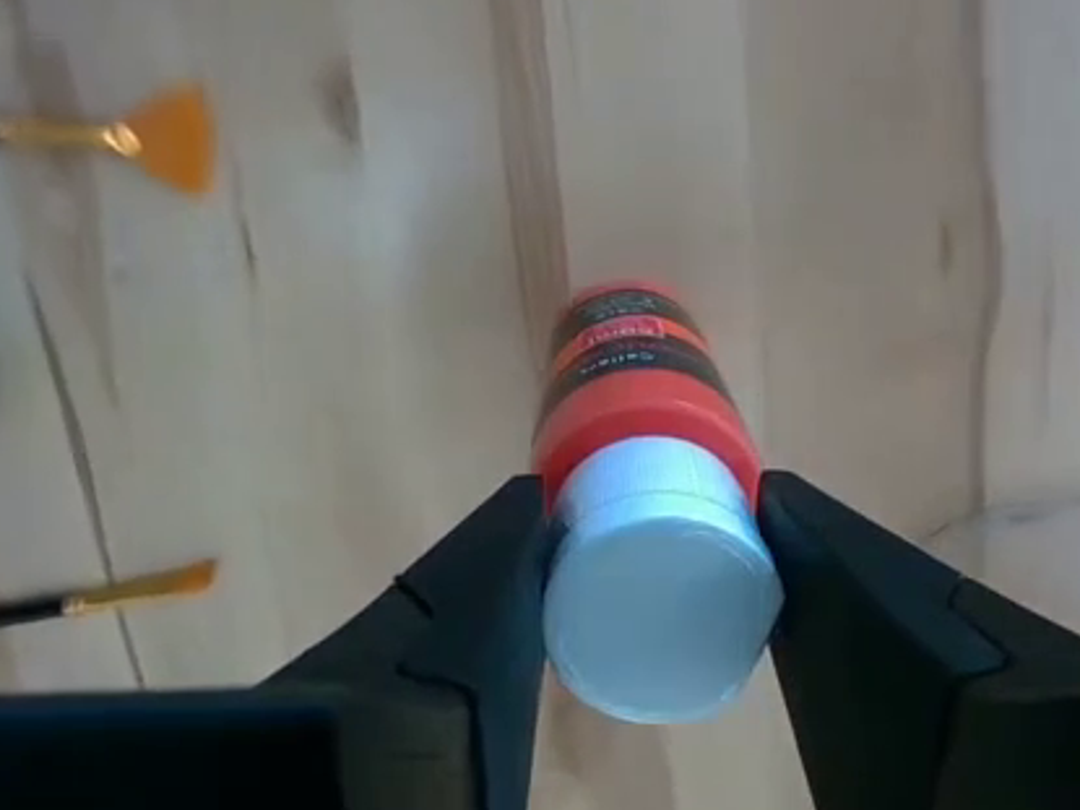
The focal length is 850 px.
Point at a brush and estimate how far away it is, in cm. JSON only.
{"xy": [173, 584], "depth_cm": 22.3}
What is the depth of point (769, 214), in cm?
19.7
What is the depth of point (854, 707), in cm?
8.0
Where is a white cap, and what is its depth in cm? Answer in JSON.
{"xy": [664, 592], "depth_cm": 8.9}
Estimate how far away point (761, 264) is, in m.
0.200
